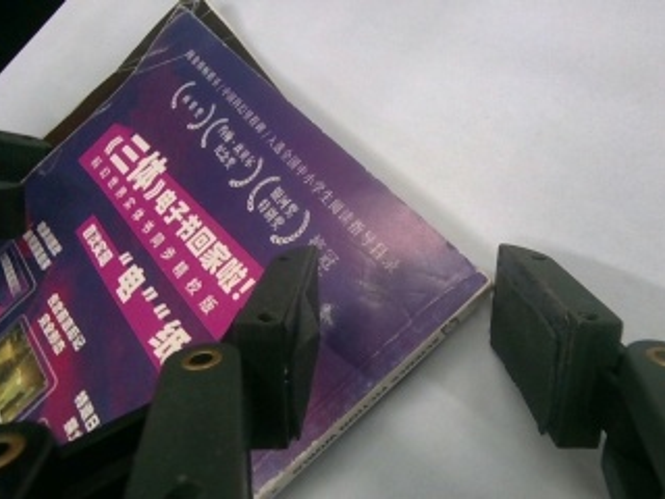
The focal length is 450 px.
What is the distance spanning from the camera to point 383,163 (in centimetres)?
14.4

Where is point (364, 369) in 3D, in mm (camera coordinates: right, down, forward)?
(8, 30, 115)

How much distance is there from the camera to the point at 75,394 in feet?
0.474

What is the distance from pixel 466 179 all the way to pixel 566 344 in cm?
7.2

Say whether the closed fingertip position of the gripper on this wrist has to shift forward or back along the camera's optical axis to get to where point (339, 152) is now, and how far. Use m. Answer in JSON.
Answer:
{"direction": "forward", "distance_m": 0.029}

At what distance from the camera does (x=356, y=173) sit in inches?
5.48

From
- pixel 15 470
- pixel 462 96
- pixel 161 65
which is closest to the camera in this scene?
pixel 15 470

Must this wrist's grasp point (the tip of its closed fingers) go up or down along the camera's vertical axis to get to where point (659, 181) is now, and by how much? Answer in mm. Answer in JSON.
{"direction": "up", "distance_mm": 23}

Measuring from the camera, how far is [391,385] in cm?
11.3

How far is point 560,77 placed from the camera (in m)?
0.127

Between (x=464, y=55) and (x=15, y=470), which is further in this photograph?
(x=464, y=55)

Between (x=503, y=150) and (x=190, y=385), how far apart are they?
10.4cm

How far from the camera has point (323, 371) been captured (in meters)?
0.111

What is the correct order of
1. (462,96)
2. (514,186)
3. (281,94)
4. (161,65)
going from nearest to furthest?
(514,186) < (462,96) < (281,94) < (161,65)

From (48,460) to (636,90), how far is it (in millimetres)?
145

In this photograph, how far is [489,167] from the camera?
0.126 meters

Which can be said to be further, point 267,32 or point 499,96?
point 267,32

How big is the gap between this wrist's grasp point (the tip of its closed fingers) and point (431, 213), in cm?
2.7

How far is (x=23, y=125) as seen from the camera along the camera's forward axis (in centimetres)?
28.9

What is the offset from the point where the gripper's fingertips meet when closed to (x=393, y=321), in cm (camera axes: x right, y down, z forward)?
(-0.1, 1.2, 0.5)

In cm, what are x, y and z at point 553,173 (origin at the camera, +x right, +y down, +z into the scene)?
(5.9, -2.0, 11.6)

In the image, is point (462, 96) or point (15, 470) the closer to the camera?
point (15, 470)

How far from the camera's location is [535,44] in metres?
0.135

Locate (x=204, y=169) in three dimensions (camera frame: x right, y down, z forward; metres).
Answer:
(-0.046, -0.029, 0.167)

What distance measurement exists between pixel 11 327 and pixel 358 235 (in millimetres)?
145

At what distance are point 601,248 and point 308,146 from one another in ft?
0.294
